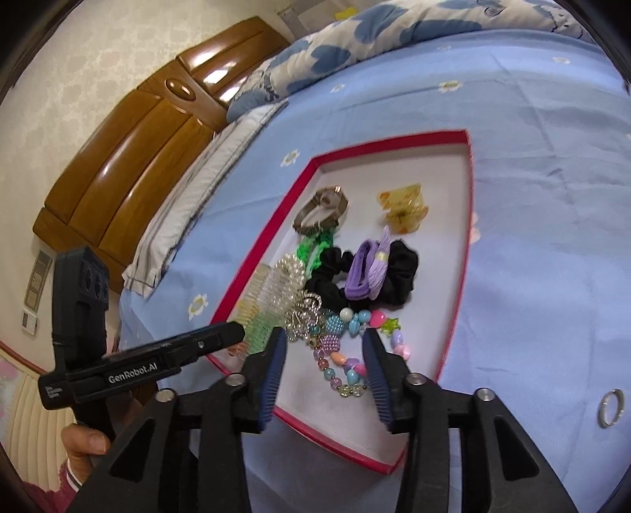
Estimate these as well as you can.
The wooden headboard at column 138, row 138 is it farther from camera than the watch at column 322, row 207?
Yes
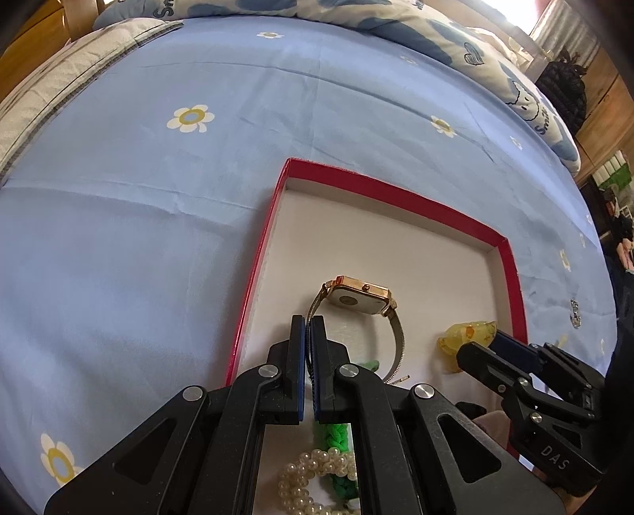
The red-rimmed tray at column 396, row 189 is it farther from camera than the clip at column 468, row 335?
Yes
